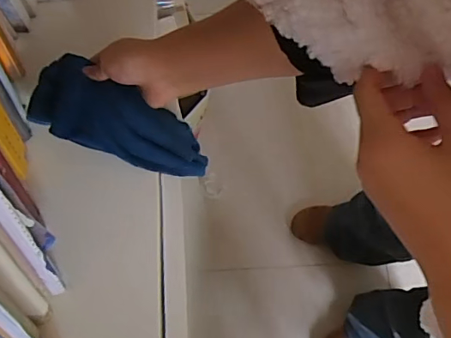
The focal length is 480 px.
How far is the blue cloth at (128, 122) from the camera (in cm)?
51.8
